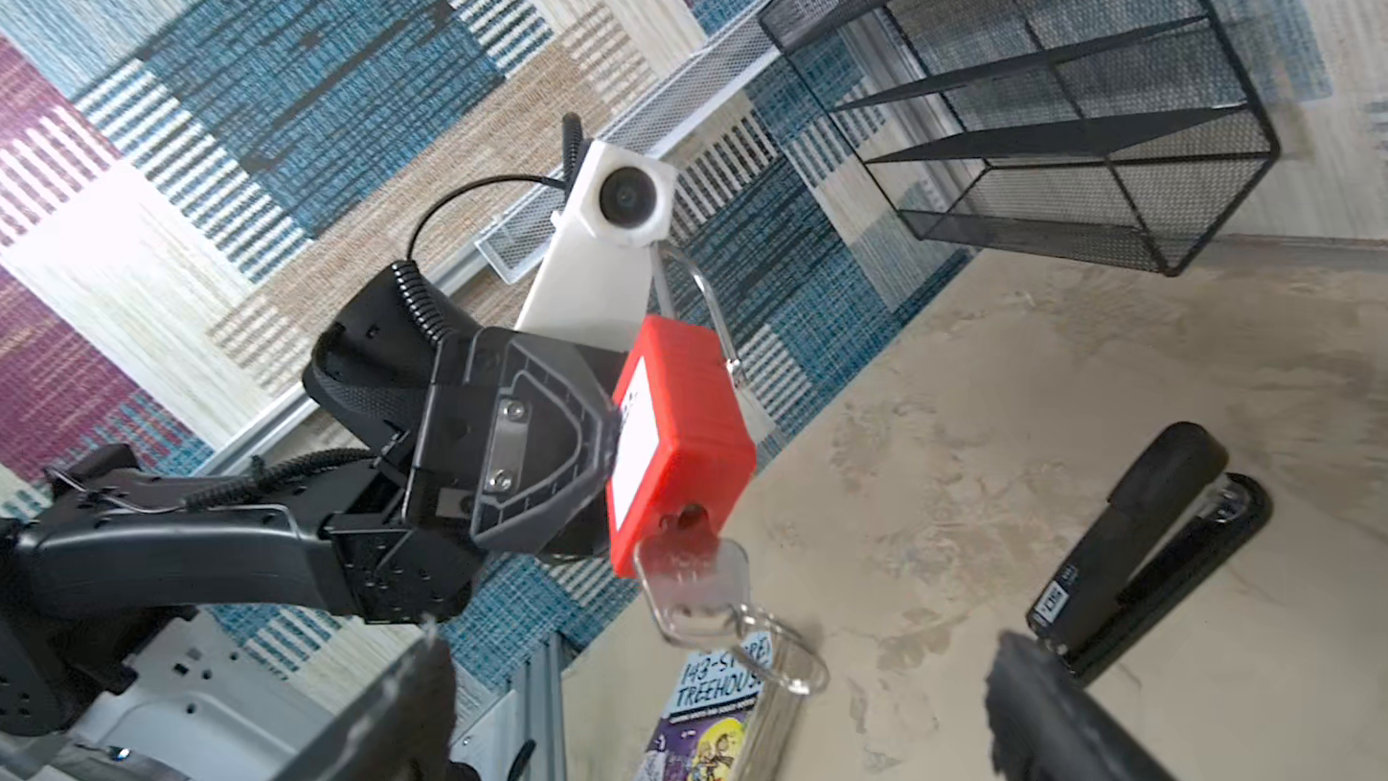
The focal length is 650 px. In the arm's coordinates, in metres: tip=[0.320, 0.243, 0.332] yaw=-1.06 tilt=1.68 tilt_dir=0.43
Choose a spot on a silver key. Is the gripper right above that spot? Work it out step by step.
Silver key: at (696, 575)
Where the gripper would land: below the picture
Offset right in the picture ≈ -0.009 m
Offset up in the picture ≈ 0.034 m
Picture right, in the arm's axes = (cos(yaw), sin(yaw)) = (cos(-1.06), sin(-1.06)) = (0.489, -0.872)
Picture up, in the arm's axes = (-sin(yaw), cos(yaw)) = (0.872, 0.489)
Move = offset right · picture right + offset up · picture up = -0.009 · (0.489, -0.872) + 0.034 · (0.872, 0.489) = (0.025, 0.024) m
Goal = tip + move = (0.320, 0.243) + (0.025, 0.024) = (0.345, 0.267) m
Distance to move = √(0.025² + 0.024²) = 0.035 m
Lined up (within 0.02 m)? 0.035 ≥ 0.02, so no
